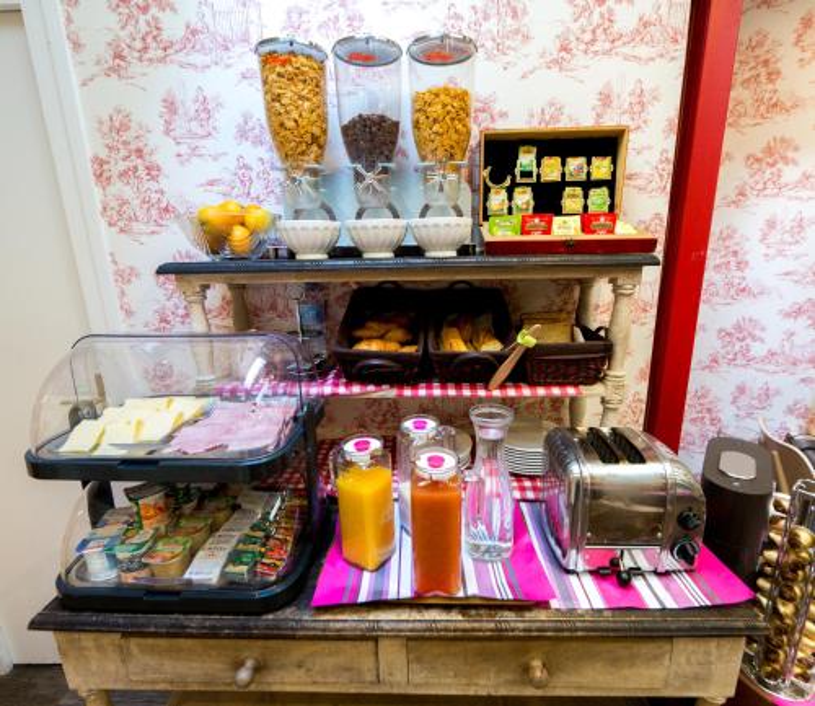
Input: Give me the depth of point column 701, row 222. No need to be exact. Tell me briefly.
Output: Looks like 1155 millimeters.
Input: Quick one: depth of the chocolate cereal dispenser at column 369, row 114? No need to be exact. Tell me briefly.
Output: Maybe 1028 millimeters.
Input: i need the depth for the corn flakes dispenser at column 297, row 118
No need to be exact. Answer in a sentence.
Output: It's about 990 millimeters away.
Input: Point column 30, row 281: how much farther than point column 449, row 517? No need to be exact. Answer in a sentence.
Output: Depth difference is 452 millimeters.
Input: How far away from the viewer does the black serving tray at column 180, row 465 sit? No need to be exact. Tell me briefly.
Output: 833 millimeters or so.
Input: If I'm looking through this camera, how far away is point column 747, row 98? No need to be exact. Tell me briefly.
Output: 1267 millimeters, roughly.
